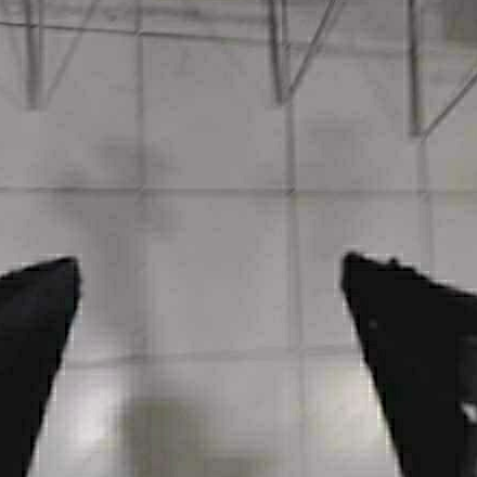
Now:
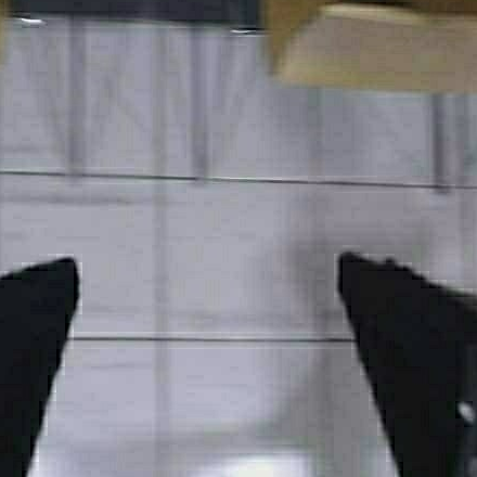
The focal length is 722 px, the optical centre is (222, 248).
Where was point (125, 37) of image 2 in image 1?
out of view
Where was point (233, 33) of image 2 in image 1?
out of view
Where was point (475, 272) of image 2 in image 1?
[305, 181]
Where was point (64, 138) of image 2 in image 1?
out of view
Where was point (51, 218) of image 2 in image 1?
out of view
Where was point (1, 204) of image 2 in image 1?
out of view
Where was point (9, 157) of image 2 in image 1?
out of view
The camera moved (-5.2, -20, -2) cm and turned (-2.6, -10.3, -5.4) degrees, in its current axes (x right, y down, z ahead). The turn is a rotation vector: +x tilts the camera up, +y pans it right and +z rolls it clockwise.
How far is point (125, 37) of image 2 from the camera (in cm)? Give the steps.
In image 1: out of view, so can't triangulate
Estimated depth ≈ 121.0 cm
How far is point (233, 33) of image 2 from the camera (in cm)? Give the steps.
In image 1: out of view, so can't triangulate
Estimated depth ≈ 122.2 cm
